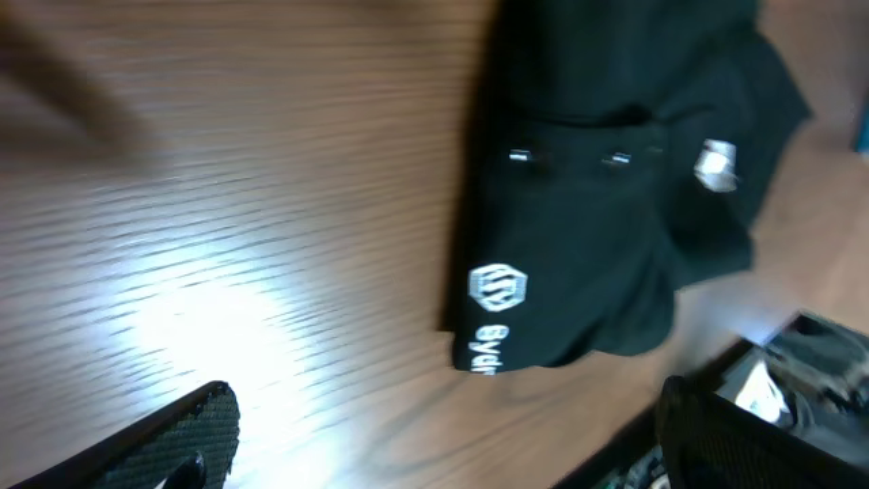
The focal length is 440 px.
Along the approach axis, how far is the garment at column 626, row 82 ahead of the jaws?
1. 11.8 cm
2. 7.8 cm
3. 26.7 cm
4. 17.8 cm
1.
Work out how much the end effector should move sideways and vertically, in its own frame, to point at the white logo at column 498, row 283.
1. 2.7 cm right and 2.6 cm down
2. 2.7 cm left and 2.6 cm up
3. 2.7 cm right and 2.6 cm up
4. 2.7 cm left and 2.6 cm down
1.
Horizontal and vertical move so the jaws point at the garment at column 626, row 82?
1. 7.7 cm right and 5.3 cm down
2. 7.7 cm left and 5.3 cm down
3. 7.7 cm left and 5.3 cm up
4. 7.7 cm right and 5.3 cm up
4.
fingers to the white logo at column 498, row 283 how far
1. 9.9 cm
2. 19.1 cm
1.
